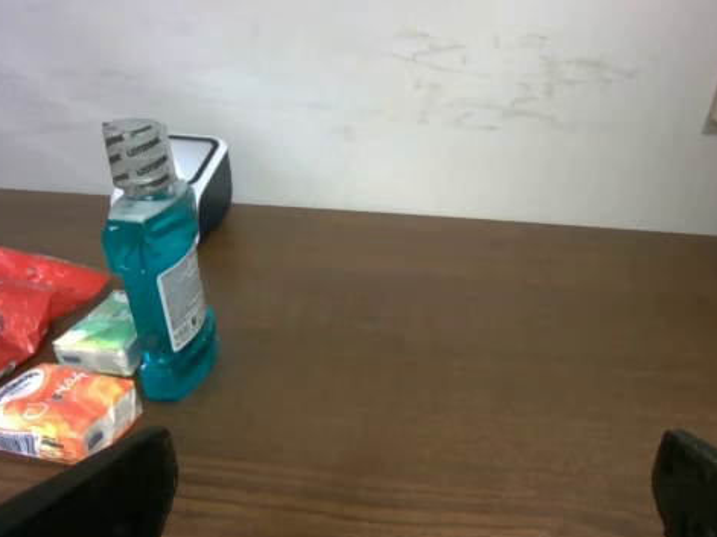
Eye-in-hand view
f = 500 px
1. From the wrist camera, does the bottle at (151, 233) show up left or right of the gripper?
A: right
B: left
B
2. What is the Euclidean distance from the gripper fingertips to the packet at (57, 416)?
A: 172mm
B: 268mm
B
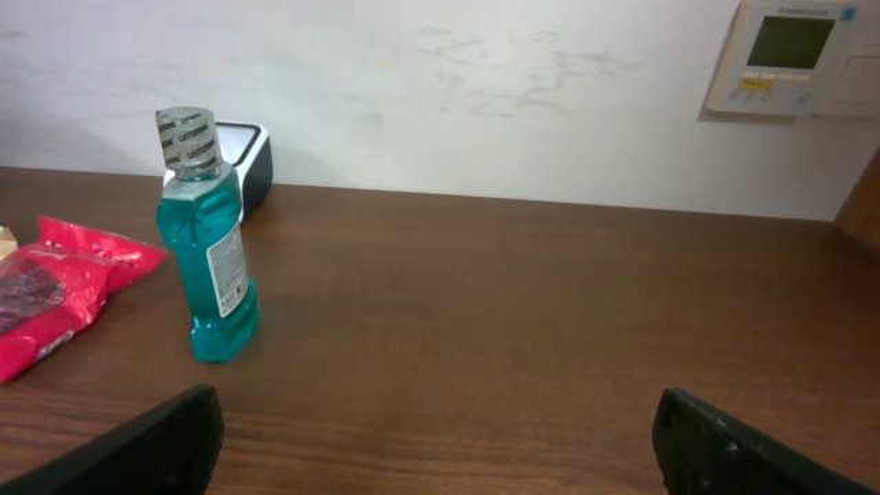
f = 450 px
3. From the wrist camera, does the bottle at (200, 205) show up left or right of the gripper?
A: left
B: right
A
